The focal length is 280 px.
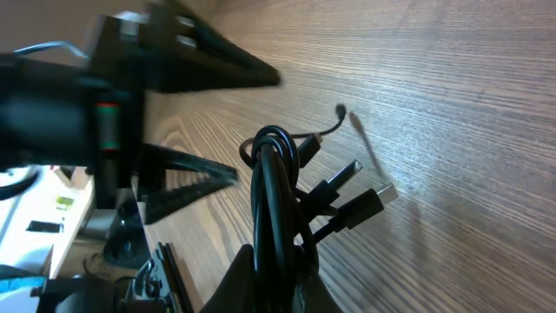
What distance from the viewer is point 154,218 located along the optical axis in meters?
0.195

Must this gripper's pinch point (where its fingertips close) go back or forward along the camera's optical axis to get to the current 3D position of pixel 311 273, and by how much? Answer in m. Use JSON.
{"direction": "back", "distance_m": 0.023}

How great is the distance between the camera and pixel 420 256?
19.8cm

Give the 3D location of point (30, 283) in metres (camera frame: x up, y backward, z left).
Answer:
(-0.899, -1.979, 1.731)

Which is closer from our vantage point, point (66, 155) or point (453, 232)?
point (66, 155)

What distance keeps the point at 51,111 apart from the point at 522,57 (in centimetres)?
28.7

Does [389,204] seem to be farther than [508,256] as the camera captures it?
Yes

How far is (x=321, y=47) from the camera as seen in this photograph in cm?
36.2

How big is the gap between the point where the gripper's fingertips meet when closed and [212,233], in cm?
33.0

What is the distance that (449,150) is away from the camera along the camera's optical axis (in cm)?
20.7

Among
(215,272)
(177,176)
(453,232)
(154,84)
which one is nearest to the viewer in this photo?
(154,84)

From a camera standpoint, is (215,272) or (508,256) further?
(215,272)

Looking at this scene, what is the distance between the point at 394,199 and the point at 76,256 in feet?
8.494

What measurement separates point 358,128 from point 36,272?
9.543 feet

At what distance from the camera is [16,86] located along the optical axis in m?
0.129

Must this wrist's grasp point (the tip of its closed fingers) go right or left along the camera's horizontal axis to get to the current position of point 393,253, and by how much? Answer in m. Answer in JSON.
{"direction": "right", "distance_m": 0.090}

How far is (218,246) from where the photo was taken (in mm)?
382

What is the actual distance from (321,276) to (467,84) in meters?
0.196

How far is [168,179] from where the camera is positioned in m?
0.214

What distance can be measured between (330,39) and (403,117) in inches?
6.37

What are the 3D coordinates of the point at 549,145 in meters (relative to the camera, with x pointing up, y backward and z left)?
(0.006, -0.167, -0.165)

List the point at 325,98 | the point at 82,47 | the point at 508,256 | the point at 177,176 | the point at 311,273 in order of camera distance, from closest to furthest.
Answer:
the point at 311,273
the point at 508,256
the point at 177,176
the point at 325,98
the point at 82,47

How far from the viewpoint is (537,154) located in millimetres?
170

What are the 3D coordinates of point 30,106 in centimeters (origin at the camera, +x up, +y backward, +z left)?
(2.3, -13.0, 11.4)

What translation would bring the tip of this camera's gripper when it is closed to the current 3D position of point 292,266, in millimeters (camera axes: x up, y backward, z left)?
(4, 15, -5)

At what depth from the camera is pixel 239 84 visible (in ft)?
0.488

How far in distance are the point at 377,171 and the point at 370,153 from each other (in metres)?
0.020
